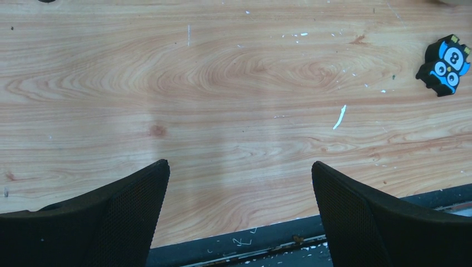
Q: The owl block, relative to the gripper: left side or right side? Tell me briefly.
A: The owl block? right.
Q: How far must the jaws travel forward to reach the level of the owl block in centimeters? Tell me briefly.
A: 18.4cm forward.
